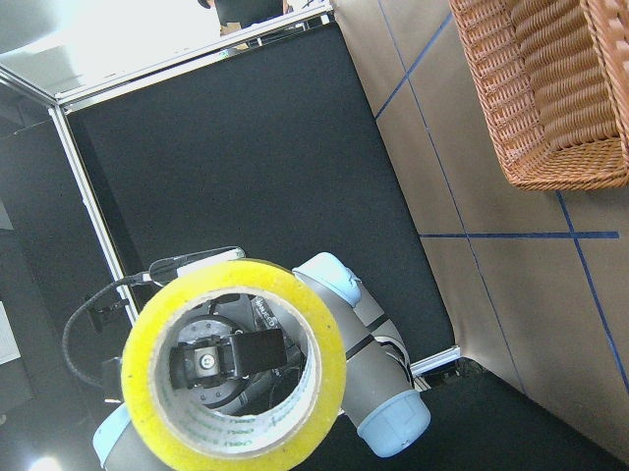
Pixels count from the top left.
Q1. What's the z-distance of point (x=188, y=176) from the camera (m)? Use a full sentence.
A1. In this image, the depth of point (x=188, y=176) is roughly 1.46 metres.

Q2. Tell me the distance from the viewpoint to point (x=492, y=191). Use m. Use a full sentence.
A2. Point (x=492, y=191) appears at a camera distance of 0.86 metres.

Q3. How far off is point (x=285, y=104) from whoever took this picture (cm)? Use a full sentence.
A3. Along the camera's viewing axis, point (x=285, y=104) is 146 centimetres out.

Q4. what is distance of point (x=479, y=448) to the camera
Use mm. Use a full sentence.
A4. The estimated depth of point (x=479, y=448) from the camera is 937 millimetres.

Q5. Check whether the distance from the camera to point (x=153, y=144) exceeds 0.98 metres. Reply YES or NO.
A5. YES.

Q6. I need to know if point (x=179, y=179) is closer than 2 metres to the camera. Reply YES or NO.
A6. YES.

